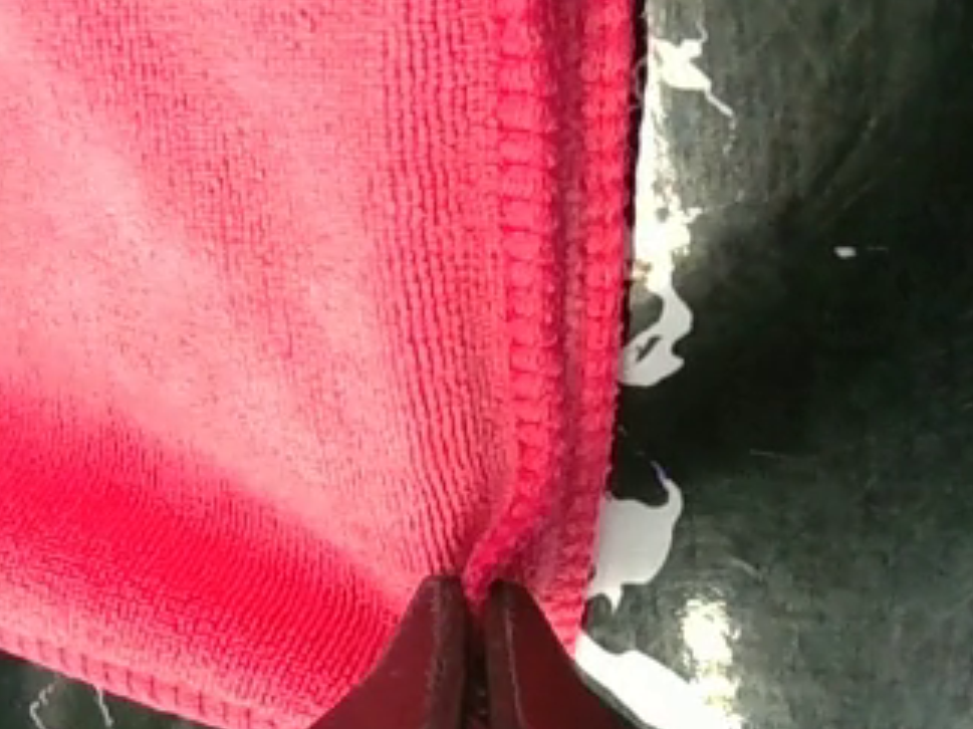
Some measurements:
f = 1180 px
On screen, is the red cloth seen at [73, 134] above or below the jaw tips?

Above.

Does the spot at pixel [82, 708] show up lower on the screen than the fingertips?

Yes.

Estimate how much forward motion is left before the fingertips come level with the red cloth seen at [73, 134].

About 3.9cm.

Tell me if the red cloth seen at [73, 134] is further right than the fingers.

No.

